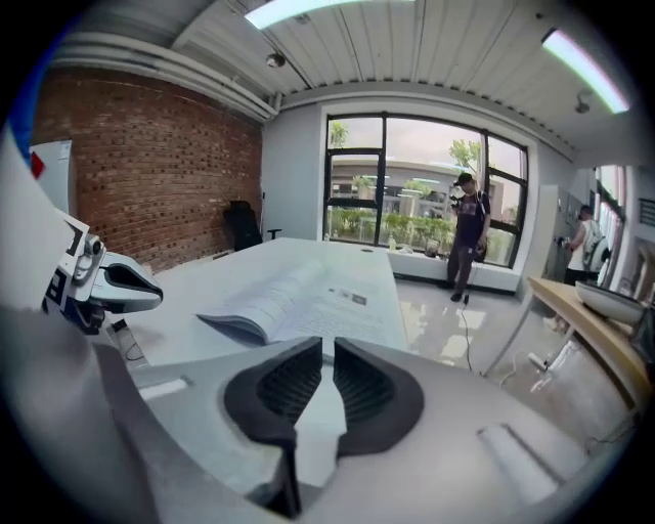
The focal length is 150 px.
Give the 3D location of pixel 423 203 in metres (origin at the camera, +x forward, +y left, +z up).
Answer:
(2.144, -1.494, 0.908)

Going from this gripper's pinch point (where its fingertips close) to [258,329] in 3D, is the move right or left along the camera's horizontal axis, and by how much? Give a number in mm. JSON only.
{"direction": "left", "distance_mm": 91}

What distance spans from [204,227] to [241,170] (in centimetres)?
107.0

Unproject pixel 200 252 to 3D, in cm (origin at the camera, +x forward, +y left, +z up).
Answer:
(166.9, 168.6, 10.5)

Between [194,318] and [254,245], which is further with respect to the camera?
[254,245]

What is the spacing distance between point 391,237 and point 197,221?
2.842 m

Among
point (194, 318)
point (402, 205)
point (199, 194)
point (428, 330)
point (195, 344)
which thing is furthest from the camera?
point (402, 205)

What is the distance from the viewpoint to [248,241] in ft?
6.283

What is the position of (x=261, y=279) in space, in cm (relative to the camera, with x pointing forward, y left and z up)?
(37.8, 17.5, -5.1)

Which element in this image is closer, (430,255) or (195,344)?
(195,344)

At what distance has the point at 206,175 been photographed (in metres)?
1.517

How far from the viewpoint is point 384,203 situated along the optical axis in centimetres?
230.9

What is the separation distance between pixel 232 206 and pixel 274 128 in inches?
63.96

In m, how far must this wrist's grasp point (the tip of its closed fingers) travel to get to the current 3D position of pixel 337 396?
0.098

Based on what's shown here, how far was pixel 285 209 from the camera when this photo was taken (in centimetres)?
253.7

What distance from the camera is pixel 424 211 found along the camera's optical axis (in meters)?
2.175

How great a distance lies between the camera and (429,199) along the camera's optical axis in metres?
2.095

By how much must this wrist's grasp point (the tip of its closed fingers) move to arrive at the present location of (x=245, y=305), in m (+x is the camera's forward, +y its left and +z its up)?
(0.114, 0.125, -0.018)

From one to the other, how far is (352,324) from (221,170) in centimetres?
252.1

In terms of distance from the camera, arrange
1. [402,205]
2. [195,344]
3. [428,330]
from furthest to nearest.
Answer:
[402,205] > [428,330] > [195,344]

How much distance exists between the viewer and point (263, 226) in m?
2.738

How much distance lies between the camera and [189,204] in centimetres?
141.7

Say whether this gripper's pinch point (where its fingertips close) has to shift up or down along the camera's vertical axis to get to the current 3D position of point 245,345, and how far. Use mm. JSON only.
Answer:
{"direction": "down", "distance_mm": 68}

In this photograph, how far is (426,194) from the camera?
2.089 meters

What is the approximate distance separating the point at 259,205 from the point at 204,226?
1.124m

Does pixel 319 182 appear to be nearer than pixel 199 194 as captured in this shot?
No

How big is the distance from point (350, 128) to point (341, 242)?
1.949 meters
